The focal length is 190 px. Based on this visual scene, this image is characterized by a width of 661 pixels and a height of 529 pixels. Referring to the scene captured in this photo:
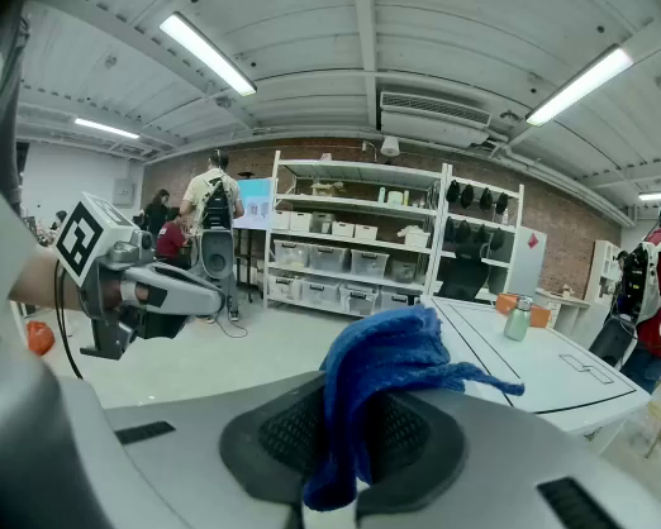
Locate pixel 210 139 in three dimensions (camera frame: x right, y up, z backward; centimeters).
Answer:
(-241.5, 248.3, -320.9)

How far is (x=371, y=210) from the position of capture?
2499mm

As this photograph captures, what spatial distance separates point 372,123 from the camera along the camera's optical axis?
2.391 meters

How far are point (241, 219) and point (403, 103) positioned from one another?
2.592 metres

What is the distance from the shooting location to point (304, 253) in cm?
228.0

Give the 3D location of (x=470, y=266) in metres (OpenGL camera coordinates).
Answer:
(1.055, 0.000, -1.228)

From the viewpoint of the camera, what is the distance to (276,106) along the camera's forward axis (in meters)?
2.493

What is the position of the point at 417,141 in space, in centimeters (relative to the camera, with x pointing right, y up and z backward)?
(117.9, 178.1, -230.9)

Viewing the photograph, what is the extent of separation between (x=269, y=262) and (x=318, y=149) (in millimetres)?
1898

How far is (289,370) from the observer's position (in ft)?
4.511

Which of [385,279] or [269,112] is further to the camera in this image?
[269,112]

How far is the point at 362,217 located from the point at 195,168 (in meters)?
3.587

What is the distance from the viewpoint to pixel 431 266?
194.4 cm

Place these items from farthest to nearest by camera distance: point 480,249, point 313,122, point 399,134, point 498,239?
point 313,122 > point 399,134 > point 498,239 > point 480,249

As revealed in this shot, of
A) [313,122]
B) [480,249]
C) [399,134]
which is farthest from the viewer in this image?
[313,122]

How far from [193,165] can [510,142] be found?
5.552 m

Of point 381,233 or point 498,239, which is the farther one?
point 381,233

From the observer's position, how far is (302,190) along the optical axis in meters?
2.852

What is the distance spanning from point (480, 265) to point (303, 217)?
1864mm

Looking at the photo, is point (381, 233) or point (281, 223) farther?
point (381, 233)

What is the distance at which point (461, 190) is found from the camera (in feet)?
6.015

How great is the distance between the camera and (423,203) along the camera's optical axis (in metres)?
2.130

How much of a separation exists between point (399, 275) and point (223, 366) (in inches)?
75.06
